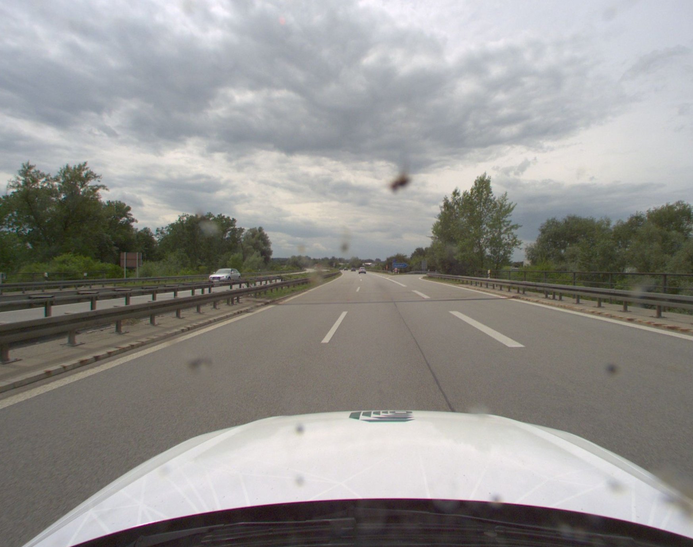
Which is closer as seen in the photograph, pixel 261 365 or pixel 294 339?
pixel 261 365

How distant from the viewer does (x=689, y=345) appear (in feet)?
21.4

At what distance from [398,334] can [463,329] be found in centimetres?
166

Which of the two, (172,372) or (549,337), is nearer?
(172,372)

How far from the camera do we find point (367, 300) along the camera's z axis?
19.2 metres

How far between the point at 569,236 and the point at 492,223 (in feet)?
106

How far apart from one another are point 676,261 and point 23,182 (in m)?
86.8

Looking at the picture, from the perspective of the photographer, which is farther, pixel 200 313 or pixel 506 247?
pixel 506 247

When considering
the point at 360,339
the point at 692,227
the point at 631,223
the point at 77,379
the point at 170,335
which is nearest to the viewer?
the point at 77,379

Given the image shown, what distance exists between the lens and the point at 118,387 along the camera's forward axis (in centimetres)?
558

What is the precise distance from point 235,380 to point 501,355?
4.28 m

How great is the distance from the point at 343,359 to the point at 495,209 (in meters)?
35.0

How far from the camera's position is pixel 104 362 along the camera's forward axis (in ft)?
23.9

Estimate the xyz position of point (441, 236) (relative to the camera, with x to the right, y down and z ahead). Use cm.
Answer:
(1205, -463, 4740)

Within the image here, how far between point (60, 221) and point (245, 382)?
228 feet

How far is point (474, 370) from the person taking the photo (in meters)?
5.57

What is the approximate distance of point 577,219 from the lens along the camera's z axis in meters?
64.0

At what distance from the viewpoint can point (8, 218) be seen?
57.2 metres

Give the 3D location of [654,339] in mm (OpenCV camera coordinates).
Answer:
(6024, 1276, 7079)

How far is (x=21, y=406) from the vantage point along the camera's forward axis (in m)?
4.96

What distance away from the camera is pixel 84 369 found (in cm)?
677

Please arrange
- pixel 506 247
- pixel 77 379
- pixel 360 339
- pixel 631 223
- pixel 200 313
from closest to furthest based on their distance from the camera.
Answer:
pixel 77 379 → pixel 360 339 → pixel 200 313 → pixel 506 247 → pixel 631 223

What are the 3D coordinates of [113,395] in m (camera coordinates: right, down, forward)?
(-2.99, 1.55, 5.30)
